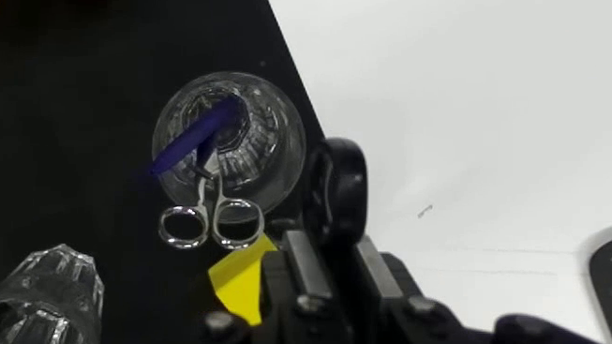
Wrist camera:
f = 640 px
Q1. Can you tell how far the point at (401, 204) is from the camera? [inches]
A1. It's roughly 18.8 inches from the lens.

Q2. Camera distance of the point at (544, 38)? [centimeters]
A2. 47.2 centimeters.

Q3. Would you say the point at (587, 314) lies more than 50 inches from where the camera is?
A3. no

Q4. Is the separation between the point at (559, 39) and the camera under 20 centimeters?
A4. no

